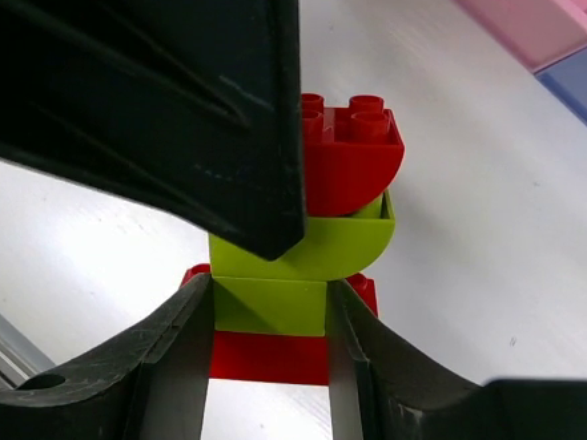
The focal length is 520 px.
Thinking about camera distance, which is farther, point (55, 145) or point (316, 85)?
point (316, 85)

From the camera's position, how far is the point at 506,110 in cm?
27.4

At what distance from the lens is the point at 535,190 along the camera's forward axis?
0.276 m

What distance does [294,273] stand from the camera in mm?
139

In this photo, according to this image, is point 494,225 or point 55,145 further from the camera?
point 494,225

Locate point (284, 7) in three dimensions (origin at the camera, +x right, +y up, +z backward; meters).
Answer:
(-0.001, 0.033, -0.081)

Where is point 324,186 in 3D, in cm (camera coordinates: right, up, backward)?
(0.7, 0.8, -12.6)

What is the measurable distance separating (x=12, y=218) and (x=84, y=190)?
5.0cm

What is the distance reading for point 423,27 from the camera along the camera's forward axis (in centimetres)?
27.4

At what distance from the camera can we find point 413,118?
279 mm

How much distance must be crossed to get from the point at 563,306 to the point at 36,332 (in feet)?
1.006

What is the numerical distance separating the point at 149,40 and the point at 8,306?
29.4 centimetres

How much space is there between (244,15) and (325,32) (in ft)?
0.694

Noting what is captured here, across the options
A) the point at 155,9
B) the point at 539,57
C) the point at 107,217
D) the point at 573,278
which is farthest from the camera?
the point at 107,217

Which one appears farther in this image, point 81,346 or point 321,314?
point 81,346

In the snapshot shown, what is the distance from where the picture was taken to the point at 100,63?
0.082 m

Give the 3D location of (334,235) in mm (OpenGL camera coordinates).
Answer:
(10, -4, -132)

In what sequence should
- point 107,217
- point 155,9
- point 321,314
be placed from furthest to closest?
point 107,217 > point 321,314 > point 155,9

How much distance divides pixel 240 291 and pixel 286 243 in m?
0.033

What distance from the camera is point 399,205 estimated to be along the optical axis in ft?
0.935

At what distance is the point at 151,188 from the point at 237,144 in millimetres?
18

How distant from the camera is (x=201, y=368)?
124 millimetres

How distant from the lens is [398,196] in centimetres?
28.5
